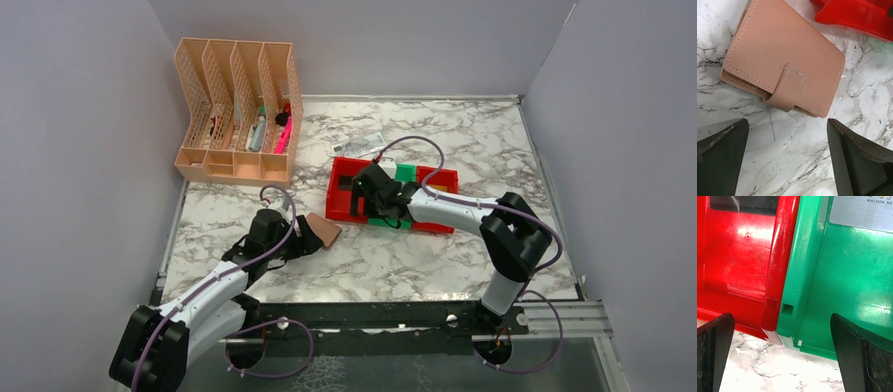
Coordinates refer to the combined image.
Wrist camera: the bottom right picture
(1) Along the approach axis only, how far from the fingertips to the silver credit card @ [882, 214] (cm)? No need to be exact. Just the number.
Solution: 6
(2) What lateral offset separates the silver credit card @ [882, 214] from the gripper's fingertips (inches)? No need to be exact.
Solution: right 3
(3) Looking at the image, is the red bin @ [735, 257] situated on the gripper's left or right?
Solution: left
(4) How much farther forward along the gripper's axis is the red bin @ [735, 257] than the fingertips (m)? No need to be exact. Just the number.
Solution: 0.07
